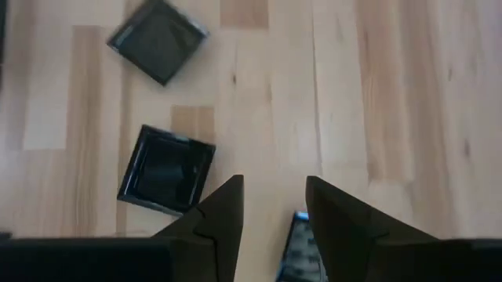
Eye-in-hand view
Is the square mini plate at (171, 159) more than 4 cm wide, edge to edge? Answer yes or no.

Yes.

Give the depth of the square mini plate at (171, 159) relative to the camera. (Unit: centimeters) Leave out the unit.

21.2

